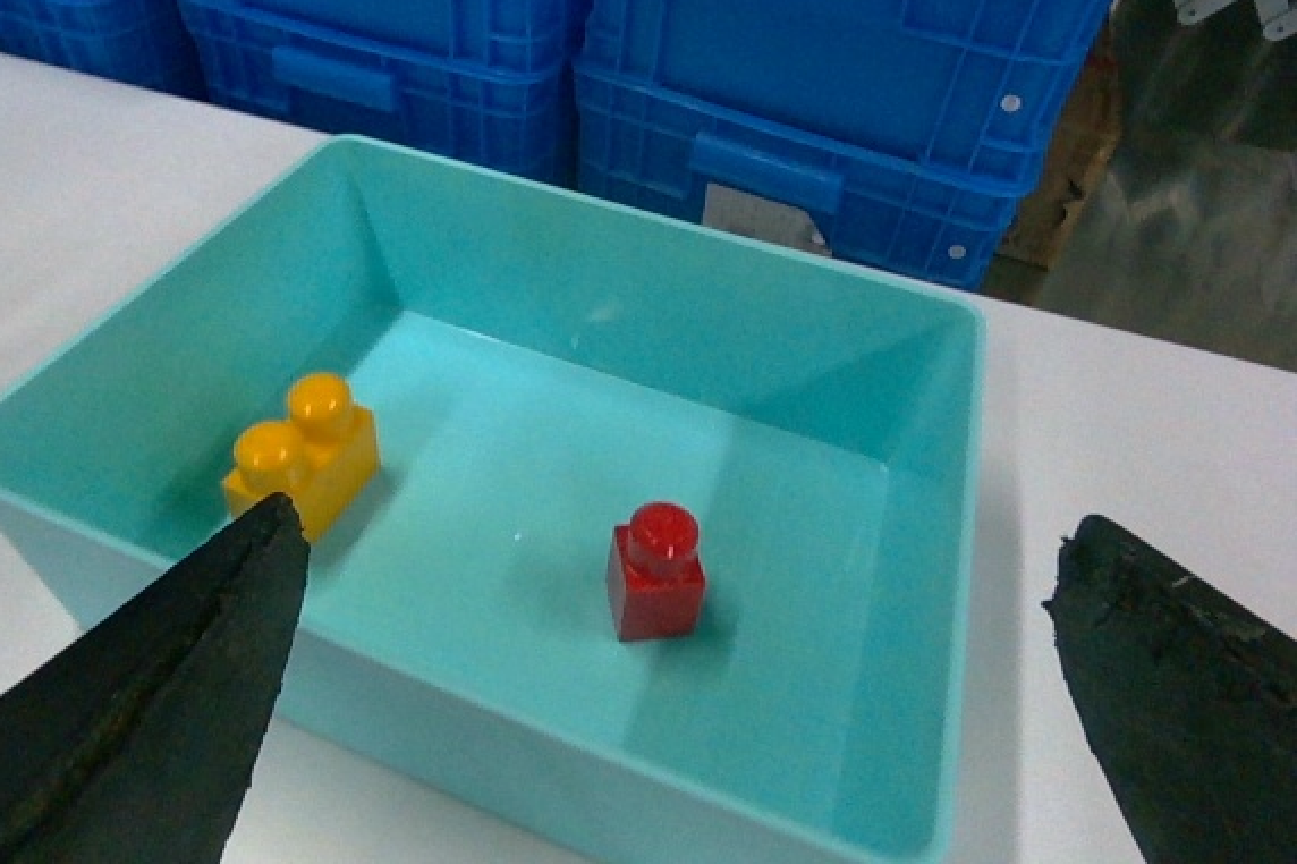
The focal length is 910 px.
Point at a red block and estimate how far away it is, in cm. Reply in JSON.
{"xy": [654, 570], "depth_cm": 33.3}
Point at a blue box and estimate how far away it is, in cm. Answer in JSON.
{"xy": [912, 19], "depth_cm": 52.2}
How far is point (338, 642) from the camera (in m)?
0.240
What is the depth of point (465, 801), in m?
0.307
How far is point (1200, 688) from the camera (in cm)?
7.9
